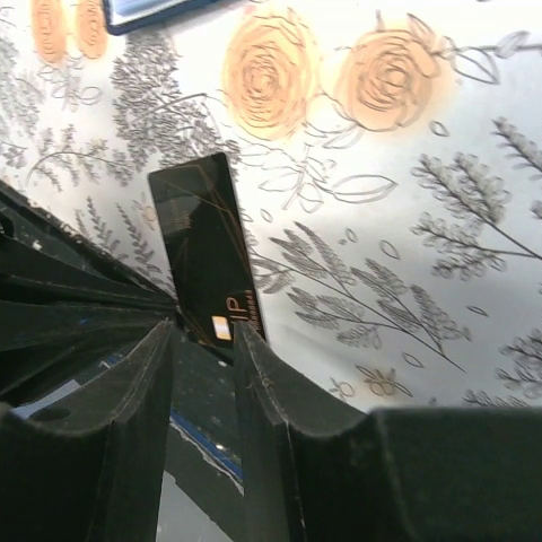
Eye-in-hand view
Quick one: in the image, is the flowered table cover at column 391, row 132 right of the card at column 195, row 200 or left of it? right
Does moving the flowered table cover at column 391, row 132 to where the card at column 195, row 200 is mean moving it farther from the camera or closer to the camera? farther
